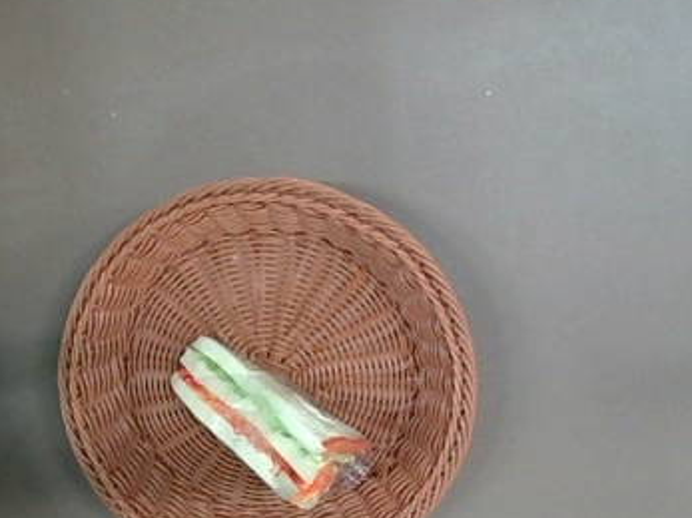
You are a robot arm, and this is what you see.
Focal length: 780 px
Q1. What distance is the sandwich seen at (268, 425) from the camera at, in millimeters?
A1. 490 mm

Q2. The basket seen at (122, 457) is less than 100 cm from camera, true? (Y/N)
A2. Y

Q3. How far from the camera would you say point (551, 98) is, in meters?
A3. 0.567 m

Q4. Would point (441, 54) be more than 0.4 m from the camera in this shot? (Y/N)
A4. Y

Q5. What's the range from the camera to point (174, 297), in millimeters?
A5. 564 mm

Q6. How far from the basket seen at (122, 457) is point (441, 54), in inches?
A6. 14.6 in

